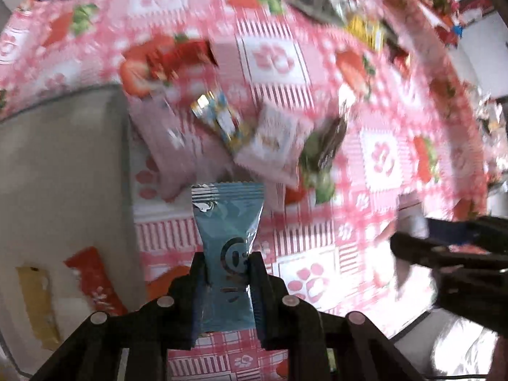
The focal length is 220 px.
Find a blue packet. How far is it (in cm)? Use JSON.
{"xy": [227, 210], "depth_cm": 11.2}
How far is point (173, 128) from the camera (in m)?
0.178
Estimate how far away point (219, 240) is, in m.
0.108
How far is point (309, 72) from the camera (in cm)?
20.1
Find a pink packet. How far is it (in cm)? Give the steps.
Position in the image: (152, 116)
Edges: (148, 149), (183, 136)
Apparent size = sqrt((183 - 148)**2 + (149 - 136)**2) = 37 px
Physical size ~ 3.1 cm
Depth = focal length * physical size / apparent size = 220 * 3.1 / 37 = 18.4 cm
